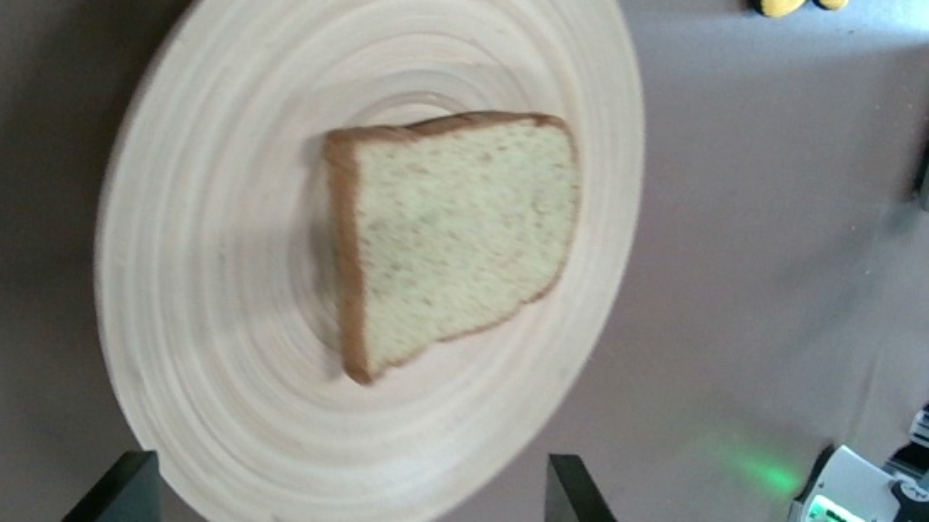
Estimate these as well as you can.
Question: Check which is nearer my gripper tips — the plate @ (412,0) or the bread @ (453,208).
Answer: I'd say the bread.

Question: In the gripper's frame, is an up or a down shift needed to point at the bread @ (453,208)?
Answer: Go up.

